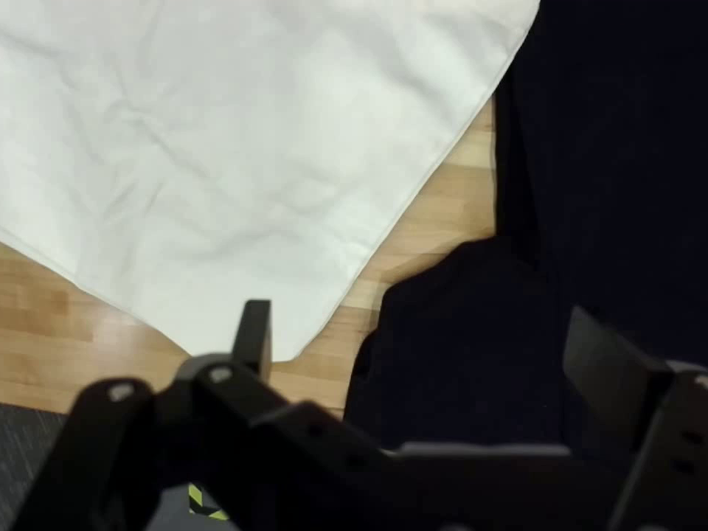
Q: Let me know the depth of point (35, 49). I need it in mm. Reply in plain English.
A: 399 millimetres or so.
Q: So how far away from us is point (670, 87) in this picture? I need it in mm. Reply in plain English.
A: Close to 365 millimetres.
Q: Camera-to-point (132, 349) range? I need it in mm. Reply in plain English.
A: Estimated at 490 millimetres.
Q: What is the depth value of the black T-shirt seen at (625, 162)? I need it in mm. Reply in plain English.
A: Roughly 385 millimetres from the viewpoint.
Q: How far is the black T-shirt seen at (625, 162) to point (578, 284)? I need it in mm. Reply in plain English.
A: ~92 millimetres
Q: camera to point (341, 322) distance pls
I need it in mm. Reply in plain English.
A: Approximately 461 millimetres.
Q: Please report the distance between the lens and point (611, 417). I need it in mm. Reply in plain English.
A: Roughly 140 millimetres from the viewpoint.
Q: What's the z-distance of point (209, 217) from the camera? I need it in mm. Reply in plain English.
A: The camera is 436 millimetres from point (209, 217).
